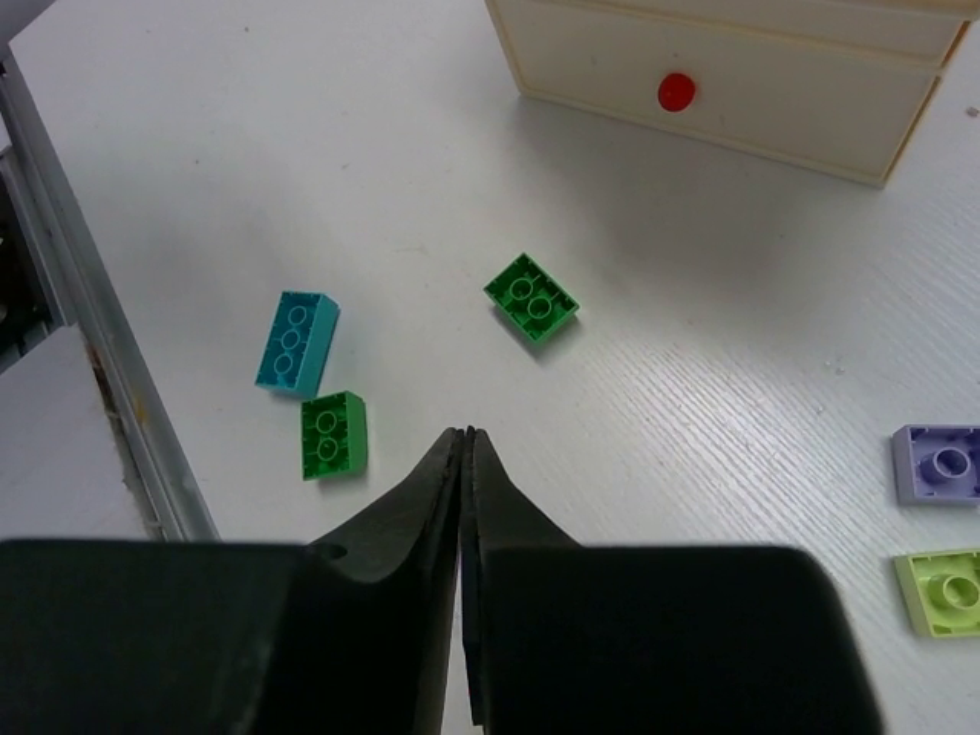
Carrying the small teal brick at x=291, y=368 to the green lego at x=525, y=291 means a horizontal move to the right in the frame.
The vertical direction in the picture that takes the drawer at x=798, y=103 to the small teal brick at x=291, y=368 is down.
Answer: to be horizontally centred in the photo, the drawer at x=798, y=103 moves left.
The green lego at x=525, y=291 is the target; the vertical direction the drawer at x=798, y=103 needs to travel in the image is down.
